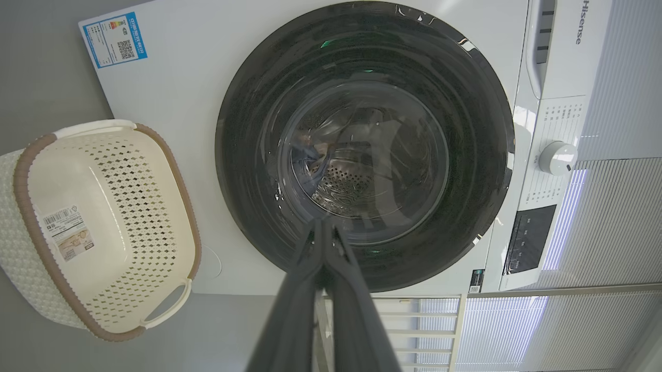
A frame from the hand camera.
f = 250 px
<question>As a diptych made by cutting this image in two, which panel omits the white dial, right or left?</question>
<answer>left</answer>
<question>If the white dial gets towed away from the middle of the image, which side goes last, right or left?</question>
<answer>left</answer>
